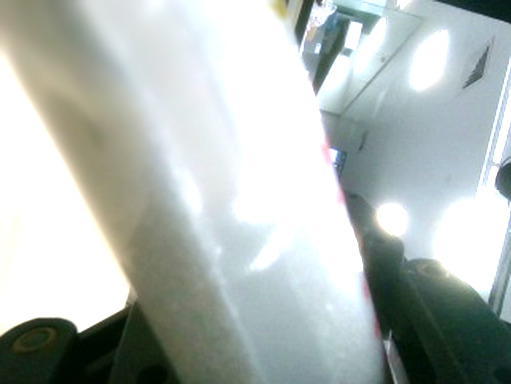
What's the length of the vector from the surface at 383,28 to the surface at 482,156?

The estimated distance from the surface at 482,156 to the surface at 383,28 is 808 mm.

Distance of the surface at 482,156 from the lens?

Relative to the camera, the surface at 482,156 sits at a depth of 1041 mm.

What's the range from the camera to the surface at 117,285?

From where the picture was taken, the surface at 117,285 is about 511 mm away.

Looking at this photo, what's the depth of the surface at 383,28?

Measured from the camera, the surface at 383,28 is 1547 mm away.

